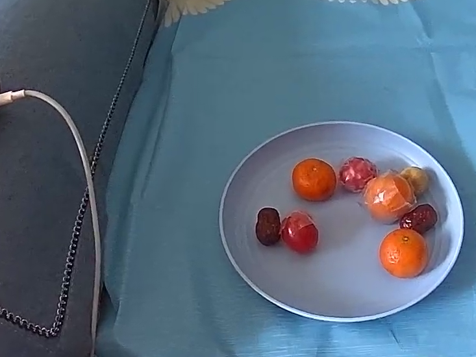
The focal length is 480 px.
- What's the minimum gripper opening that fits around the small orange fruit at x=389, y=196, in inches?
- 1.6 inches
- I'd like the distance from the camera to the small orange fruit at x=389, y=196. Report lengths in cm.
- 37.3 centimeters
